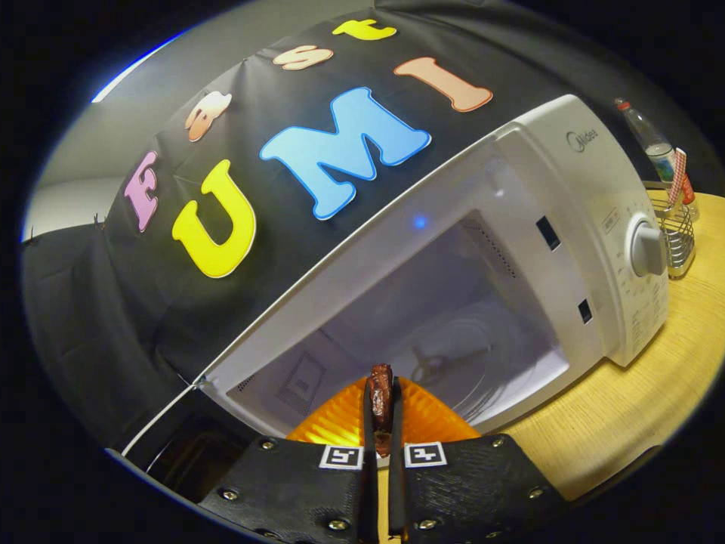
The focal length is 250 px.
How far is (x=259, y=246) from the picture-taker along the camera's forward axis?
1.908 feet

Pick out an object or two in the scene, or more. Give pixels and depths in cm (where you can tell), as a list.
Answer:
- orange ridged dish [421, 419]: 8.6 cm
- white microwave [572, 227]
- wooden table [648, 393]

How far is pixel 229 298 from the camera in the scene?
0.61m

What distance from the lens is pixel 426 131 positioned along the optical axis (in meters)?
0.47

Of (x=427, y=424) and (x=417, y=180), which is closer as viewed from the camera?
(x=427, y=424)

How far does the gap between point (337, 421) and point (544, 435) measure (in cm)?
17.2

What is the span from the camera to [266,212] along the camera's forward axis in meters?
0.57

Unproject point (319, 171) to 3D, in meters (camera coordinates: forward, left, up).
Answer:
(0.530, 0.103, 0.270)

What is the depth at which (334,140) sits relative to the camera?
50.9 centimetres

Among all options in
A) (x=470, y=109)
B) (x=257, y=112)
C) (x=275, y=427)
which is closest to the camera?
(x=275, y=427)

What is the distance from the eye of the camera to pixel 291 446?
0.06 meters

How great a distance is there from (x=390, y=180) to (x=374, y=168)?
50mm

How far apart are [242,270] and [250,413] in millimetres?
510

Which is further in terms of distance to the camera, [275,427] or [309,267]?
[309,267]

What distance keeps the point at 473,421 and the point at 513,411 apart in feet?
0.11

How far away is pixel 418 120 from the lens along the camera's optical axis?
468 mm

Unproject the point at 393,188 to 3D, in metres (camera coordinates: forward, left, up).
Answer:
(0.513, -0.064, 0.211)

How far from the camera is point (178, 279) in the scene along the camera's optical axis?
0.62 meters
